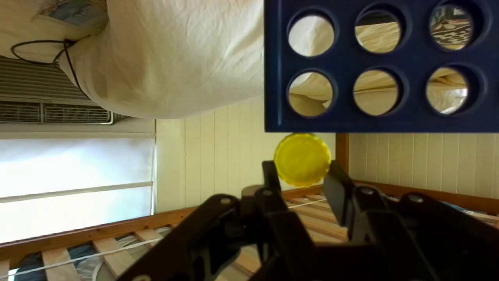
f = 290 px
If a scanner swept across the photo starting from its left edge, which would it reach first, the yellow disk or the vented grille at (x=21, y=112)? the vented grille
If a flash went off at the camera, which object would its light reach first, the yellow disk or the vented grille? the yellow disk
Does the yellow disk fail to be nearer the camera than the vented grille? no
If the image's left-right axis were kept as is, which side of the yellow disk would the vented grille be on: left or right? left
